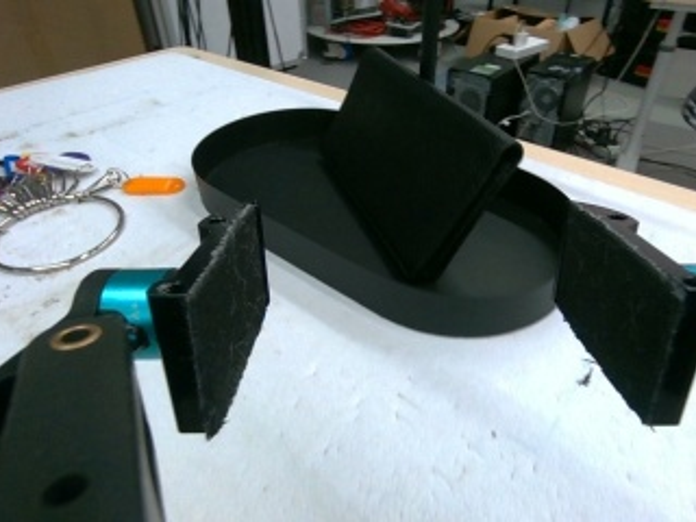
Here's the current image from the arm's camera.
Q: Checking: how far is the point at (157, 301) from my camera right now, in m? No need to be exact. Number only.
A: 0.07
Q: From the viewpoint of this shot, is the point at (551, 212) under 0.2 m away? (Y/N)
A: N.
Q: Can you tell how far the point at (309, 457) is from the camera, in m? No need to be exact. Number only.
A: 0.20
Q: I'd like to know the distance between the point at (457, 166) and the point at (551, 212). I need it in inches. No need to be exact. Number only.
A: 4
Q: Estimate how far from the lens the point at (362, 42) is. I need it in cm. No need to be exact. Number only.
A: 279
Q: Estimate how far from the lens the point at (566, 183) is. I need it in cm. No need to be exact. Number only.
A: 37
